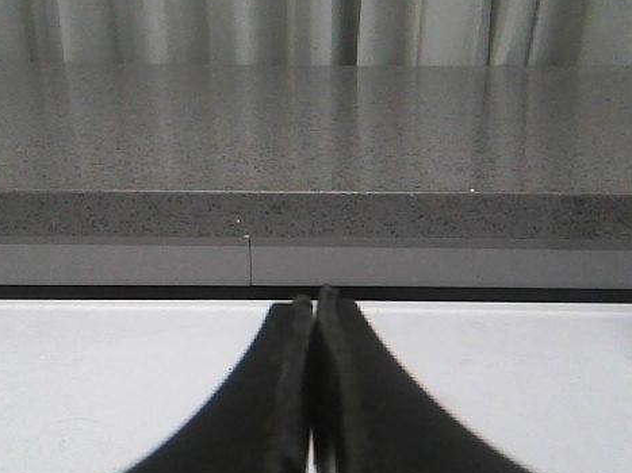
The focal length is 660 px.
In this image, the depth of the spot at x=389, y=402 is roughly 8.5 cm.
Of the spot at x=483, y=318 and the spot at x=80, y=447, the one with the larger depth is the spot at x=483, y=318.
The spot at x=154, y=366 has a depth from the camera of 46.9 cm.
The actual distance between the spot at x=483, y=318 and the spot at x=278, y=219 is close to 17.9 cm.
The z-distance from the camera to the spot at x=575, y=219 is 51.6 cm.
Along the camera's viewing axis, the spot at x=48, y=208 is 52.0 cm out.
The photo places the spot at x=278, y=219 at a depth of 52.2 cm.
